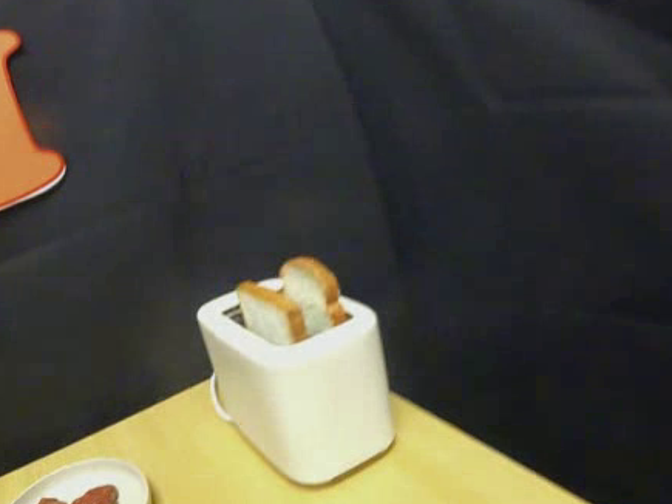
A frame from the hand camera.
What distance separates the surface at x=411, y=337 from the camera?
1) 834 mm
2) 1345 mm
1
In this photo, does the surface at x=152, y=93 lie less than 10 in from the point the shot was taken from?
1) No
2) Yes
1
